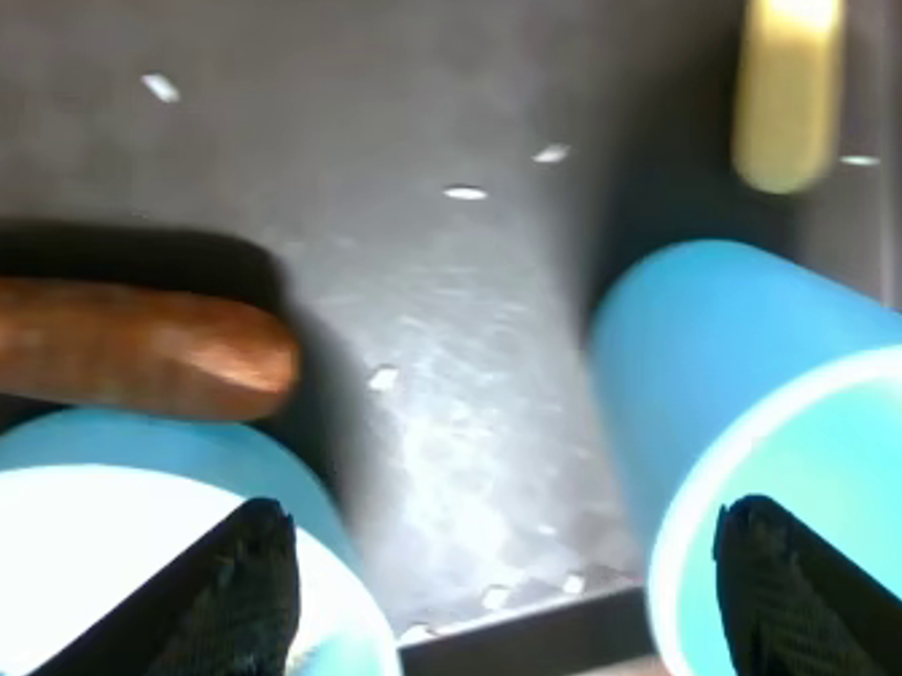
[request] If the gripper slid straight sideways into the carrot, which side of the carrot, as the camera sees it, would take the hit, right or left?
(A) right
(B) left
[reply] (A) right
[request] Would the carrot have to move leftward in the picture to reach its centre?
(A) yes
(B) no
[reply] (B) no
